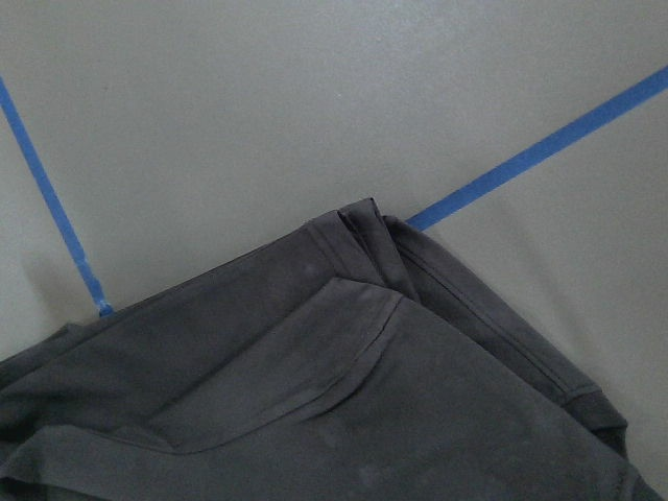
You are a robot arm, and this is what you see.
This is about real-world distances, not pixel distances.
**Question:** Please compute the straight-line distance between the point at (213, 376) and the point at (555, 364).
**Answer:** ~7.7 in

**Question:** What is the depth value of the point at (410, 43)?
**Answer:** Approximately 10.9 in.

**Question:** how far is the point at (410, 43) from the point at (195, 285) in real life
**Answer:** Roughly 7.6 in in a straight line.

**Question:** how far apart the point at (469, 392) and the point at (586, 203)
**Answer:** Looks like 4.6 in.

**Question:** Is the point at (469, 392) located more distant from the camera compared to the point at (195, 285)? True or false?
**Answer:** False.

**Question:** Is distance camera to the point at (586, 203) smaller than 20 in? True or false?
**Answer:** True.

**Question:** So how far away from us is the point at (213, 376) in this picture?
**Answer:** It's roughly 11.7 in from the lens.

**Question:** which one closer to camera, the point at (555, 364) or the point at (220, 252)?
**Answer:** Looks like the point at (555, 364).

